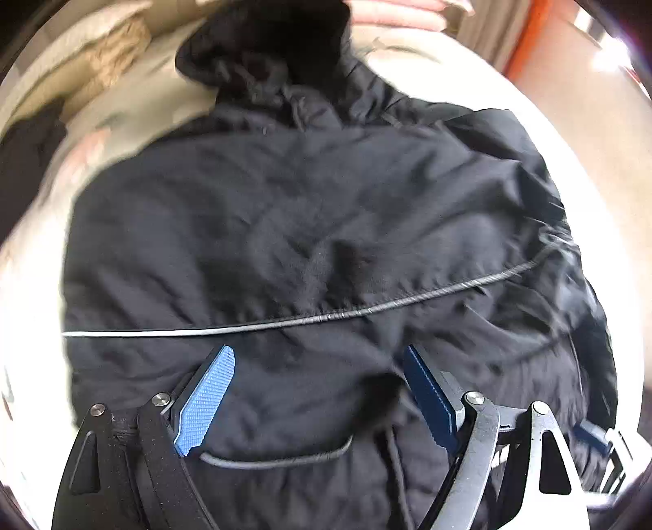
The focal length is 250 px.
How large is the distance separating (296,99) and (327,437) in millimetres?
272

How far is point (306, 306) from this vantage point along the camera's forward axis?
123mm

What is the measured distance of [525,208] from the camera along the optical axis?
0.136 m

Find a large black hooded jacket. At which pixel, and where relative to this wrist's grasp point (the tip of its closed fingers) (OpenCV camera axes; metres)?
(309, 212), offset (-0.006, -0.070, 0.003)

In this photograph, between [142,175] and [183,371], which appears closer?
[183,371]

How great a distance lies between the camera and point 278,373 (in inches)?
4.19

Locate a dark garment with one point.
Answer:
[24,162]

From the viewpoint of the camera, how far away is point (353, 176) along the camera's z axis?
13.7cm

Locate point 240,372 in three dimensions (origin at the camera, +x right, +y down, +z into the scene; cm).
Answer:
(-3.7, 4.3, 10.6)

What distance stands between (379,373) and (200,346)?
0.090 metres

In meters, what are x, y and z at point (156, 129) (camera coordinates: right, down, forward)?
(-0.228, -0.207, 0.247)

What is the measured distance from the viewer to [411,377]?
0.094m

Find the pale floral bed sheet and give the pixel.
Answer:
(36, 347)

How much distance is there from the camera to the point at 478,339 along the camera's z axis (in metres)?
0.120

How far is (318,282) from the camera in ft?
0.414

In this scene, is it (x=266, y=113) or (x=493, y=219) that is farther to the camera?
(x=266, y=113)

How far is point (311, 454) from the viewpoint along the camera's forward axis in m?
0.089

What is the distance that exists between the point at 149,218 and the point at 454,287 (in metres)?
0.184

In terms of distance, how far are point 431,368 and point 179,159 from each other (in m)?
0.183

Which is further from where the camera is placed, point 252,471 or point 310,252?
point 310,252
